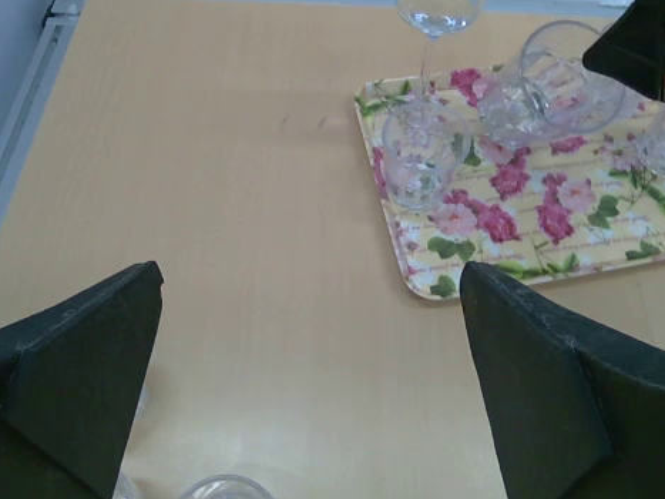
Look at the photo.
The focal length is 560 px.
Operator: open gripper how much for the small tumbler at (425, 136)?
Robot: Side to side, the width of the small tumbler at (425, 136) is about 6.9 centimetres.
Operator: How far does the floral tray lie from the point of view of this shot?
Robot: The floral tray is at a depth of 45.7 centimetres.
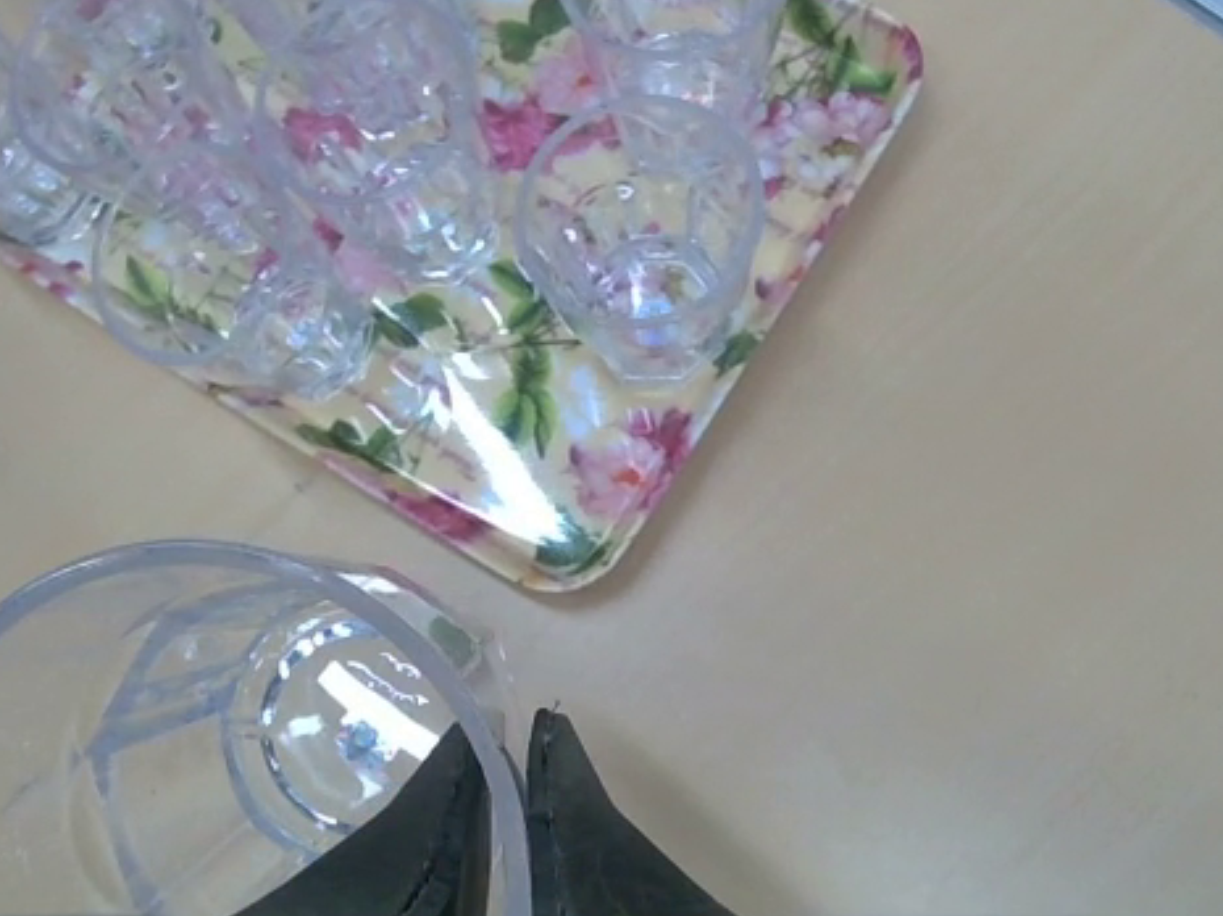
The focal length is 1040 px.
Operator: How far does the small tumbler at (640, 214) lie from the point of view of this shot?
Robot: The small tumbler at (640, 214) is at a depth of 33.8 centimetres.
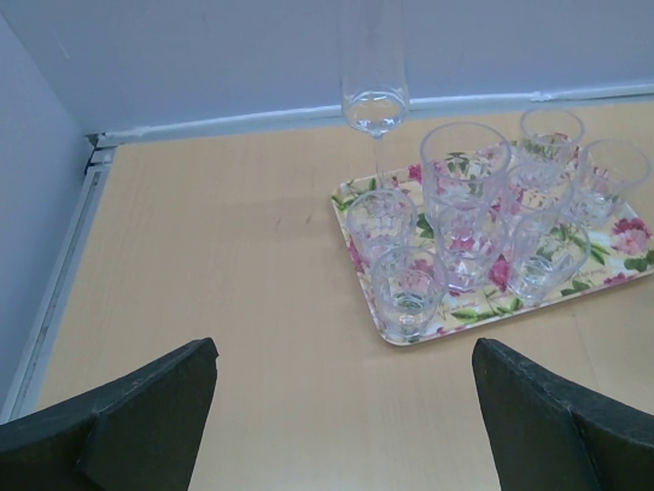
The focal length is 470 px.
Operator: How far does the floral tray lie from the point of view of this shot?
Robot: The floral tray is at a depth of 47.5 centimetres.
